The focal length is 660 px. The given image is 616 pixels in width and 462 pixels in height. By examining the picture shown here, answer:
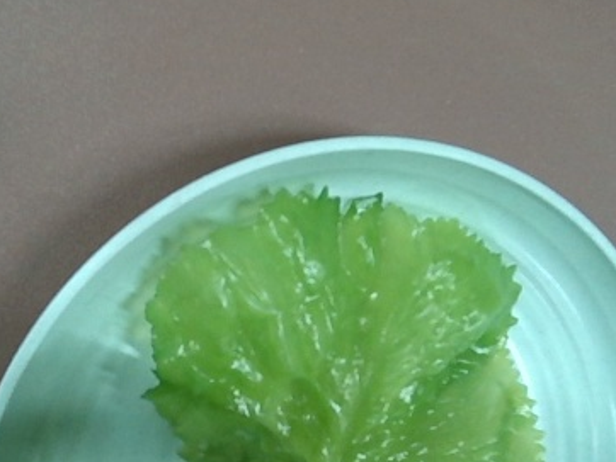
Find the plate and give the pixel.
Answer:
(51, 393)

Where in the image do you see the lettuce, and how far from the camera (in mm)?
[349, 359], 157 mm

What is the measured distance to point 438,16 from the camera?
0.643 feet

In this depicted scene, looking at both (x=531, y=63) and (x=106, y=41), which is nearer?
(x=106, y=41)

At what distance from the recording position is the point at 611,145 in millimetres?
217

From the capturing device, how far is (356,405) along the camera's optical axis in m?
0.157

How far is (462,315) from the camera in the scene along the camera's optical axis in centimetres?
17.1

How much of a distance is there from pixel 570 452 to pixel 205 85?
0.154 metres

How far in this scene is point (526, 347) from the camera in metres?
0.196

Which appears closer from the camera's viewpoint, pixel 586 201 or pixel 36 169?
pixel 36 169

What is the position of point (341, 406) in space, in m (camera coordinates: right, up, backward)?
(0.008, -0.042, -0.155)

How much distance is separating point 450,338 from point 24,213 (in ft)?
0.365

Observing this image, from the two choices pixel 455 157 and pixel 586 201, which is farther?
pixel 586 201

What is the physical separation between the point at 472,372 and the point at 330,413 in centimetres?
4.2

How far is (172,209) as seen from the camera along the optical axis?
142 millimetres

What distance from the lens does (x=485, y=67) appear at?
0.201 metres

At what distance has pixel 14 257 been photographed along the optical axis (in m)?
0.159

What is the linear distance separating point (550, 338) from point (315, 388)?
81 mm

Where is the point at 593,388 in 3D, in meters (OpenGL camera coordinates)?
(0.085, -0.048, -0.199)
